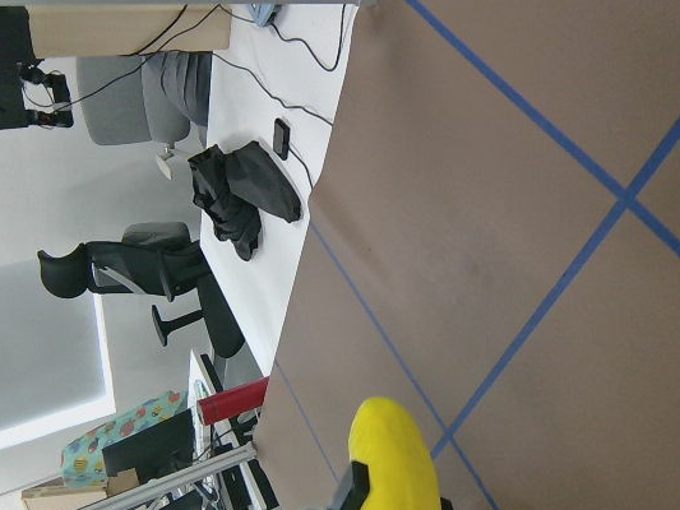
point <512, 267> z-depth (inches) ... 21.8
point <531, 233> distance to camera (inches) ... 20.7
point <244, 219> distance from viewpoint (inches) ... 49.5
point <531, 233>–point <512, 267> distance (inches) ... 1.6
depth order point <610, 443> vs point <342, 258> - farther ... point <342, 258>
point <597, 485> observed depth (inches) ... 20.1
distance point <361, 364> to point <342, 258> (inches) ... 6.0
